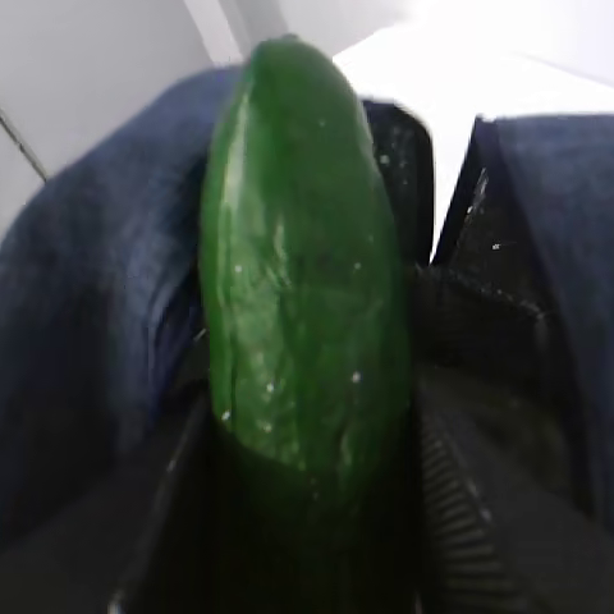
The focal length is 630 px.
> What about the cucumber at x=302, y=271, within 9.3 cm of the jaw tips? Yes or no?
Yes.
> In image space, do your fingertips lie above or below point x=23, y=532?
Above.
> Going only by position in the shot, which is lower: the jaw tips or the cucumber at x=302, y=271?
The jaw tips.
